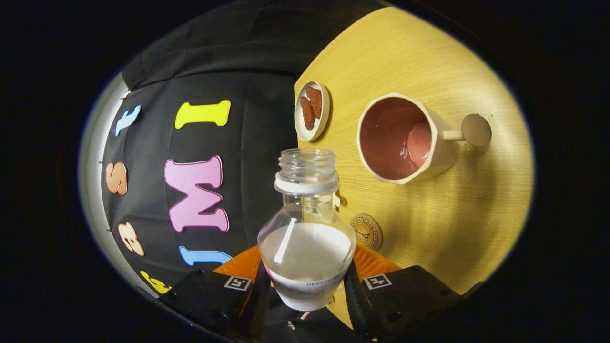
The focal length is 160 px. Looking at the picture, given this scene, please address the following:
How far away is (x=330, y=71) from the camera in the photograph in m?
0.352

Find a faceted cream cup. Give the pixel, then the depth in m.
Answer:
(405, 138), 0.186 m

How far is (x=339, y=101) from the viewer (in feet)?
1.146

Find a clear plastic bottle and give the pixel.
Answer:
(306, 238)

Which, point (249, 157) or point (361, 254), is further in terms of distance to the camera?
point (249, 157)

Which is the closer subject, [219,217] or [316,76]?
[316,76]

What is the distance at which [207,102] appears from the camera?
58.1 cm

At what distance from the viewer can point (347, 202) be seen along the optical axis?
372 millimetres

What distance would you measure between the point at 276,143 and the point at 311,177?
2.126ft

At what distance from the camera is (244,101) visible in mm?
652

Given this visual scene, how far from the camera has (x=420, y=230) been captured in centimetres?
19.1

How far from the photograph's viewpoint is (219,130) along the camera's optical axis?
1.956ft

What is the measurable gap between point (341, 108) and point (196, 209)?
0.684m

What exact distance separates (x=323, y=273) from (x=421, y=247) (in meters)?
0.219

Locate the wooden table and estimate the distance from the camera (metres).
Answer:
(429, 228), 0.177 metres

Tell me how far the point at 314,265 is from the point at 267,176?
0.608 metres

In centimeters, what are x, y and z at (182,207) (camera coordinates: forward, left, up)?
(50.1, 54.8, -14.9)

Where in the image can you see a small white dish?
(312, 111)

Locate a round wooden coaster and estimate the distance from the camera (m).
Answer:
(367, 231), 0.300 m

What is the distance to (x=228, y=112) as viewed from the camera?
61.8 cm

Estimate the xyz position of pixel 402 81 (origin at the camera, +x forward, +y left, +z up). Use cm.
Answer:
(17.9, -15.9, 18.8)
